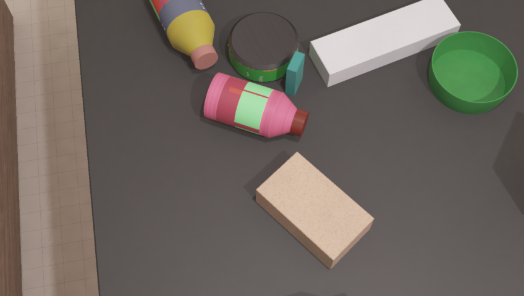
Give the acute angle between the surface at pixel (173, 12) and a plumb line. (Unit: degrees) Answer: 62 deg
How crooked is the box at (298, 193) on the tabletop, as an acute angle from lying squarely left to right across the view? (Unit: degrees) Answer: 45 deg
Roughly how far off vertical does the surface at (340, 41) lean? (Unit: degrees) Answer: 90 deg
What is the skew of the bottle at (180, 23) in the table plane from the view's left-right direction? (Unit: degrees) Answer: 65 deg
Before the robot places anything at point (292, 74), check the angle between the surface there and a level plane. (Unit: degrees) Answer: 89 deg
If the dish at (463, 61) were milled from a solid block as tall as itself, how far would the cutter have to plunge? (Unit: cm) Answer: 3.2 cm
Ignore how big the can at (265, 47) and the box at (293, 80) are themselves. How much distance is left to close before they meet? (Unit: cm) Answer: 0.5 cm
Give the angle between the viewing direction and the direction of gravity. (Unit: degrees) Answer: 27 deg
